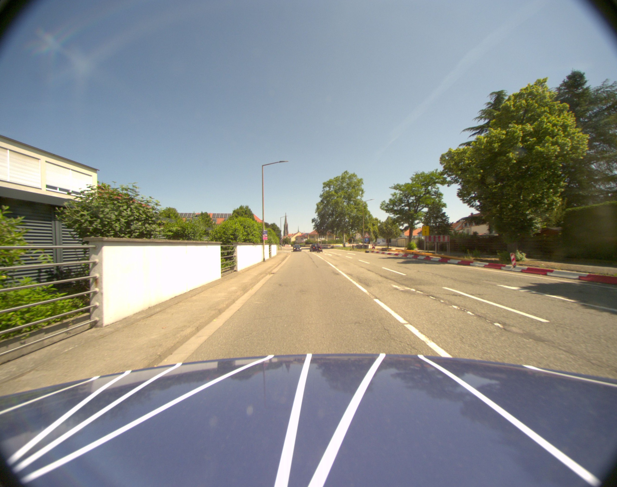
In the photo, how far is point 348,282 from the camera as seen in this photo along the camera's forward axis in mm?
8785

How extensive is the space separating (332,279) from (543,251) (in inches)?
734

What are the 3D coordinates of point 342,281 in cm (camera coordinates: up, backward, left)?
(-148, -901, -135)

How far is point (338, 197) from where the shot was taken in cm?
5806

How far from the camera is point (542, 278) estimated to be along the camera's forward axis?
8.57 m

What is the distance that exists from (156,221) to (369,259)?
16.5 meters

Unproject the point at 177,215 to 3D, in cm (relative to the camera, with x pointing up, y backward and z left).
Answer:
(984, -7076, 4322)

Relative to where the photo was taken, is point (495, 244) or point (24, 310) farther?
point (495, 244)

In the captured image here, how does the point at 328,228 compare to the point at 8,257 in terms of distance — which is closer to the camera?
the point at 8,257

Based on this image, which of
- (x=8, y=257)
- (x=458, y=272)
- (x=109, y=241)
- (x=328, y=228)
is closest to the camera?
(x=8, y=257)

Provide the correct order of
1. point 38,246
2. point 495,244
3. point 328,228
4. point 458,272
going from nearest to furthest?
point 38,246
point 458,272
point 495,244
point 328,228

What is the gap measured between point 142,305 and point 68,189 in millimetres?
23129

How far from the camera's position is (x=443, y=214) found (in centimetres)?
2679

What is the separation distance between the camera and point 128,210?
16.5 feet

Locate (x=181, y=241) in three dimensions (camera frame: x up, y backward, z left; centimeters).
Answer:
(14, -744, 442)

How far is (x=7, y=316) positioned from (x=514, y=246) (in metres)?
22.5

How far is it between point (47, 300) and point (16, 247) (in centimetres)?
92

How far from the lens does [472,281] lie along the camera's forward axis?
8.22m

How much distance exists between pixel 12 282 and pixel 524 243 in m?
27.1

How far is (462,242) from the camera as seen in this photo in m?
27.4

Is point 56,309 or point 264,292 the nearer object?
point 56,309

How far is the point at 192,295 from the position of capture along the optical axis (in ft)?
22.3

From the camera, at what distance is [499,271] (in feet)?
33.9
